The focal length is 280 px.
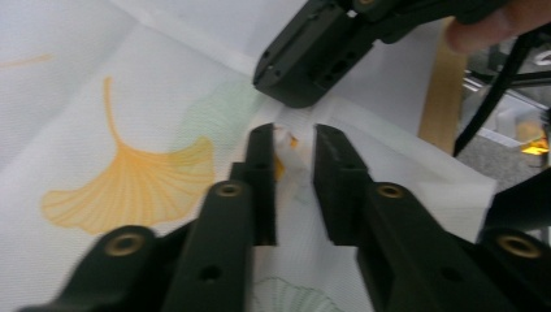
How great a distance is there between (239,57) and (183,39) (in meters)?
0.03

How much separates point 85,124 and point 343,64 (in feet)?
0.32

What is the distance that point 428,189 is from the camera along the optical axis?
111mm

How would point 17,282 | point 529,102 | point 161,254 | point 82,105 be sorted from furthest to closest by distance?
point 529,102
point 82,105
point 17,282
point 161,254

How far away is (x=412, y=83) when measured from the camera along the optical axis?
147 mm

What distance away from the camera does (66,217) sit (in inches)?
3.58

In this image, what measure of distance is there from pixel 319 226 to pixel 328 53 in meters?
0.06

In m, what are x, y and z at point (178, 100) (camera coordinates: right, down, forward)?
(-0.040, -0.023, 0.115)

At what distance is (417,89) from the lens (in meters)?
0.15

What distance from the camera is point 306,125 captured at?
12.2 cm

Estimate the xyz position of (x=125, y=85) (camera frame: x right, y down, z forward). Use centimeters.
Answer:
(-6.1, -2.9, 11.3)

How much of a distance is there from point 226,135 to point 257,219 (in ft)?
0.17

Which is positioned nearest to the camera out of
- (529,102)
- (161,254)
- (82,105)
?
(161,254)

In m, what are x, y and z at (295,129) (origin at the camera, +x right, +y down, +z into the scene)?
(0.008, -0.011, 0.120)

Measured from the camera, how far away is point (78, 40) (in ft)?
0.38

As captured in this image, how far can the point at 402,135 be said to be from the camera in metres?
0.13

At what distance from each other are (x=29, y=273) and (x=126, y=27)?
0.10m

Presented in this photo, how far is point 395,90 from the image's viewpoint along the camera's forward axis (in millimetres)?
142

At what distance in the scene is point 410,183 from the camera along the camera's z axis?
11.2 cm

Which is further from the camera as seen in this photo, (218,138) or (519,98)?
(519,98)

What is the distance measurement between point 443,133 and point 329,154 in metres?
0.09

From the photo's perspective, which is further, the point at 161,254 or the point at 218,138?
the point at 218,138
